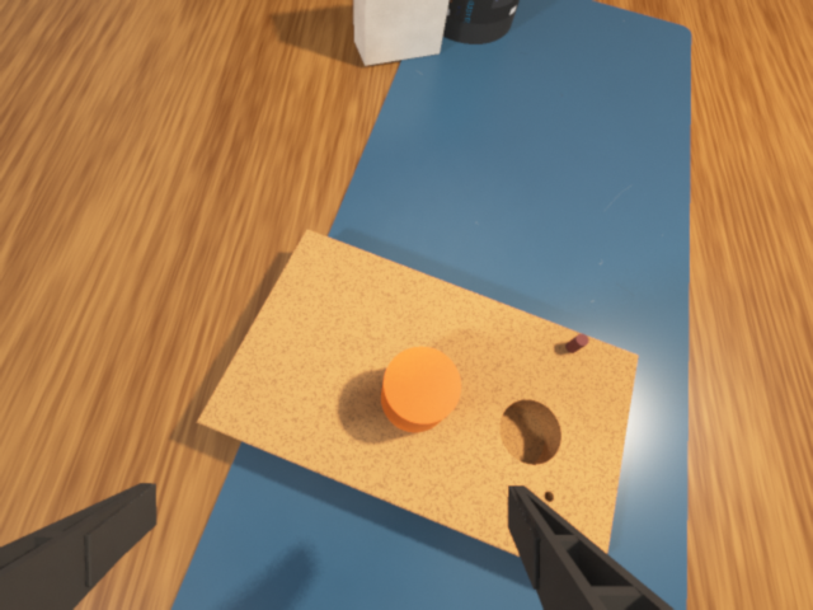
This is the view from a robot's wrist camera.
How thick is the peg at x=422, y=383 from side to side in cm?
2.9
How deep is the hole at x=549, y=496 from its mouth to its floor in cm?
0.7
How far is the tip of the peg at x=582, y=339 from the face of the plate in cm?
1.1
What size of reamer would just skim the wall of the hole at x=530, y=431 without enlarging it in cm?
2.7
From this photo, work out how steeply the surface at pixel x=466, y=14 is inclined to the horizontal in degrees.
90
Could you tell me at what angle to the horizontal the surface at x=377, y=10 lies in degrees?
90
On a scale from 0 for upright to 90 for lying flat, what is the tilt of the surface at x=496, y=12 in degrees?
0
